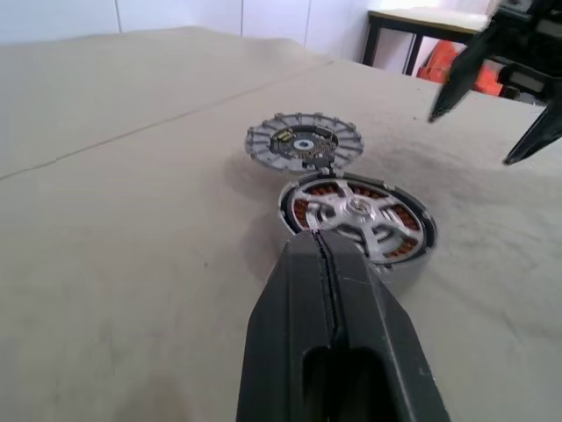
Query: Find the depth of the rotor at <303, 143>.
Result: 10.4 inches.
Query: is the surface at <513, 240> nearer to camera compared to the surface at <349, 146>
Result: Yes.
Query: Guess how far the surface at <120, 371> is from the lens.
Result: 5.1 inches.
Query: Please tell me the depth of the surface at <372, 311> as seen from the camera.
Result: 2.5 inches.
Query: I need to know: is the surface at <22, 333> over 10 inches from the camera?
Result: No.
